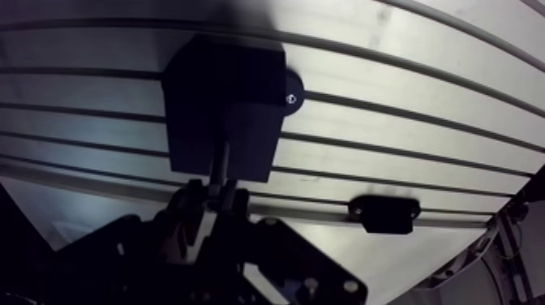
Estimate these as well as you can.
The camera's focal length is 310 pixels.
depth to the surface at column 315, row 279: 9.6 centimetres
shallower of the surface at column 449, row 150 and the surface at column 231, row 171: the surface at column 231, row 171
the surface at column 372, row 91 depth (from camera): 25.1 centimetres
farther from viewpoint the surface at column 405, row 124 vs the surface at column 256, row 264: the surface at column 405, row 124
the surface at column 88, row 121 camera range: 28.2 centimetres
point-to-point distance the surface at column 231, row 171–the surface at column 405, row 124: 17.3 centimetres
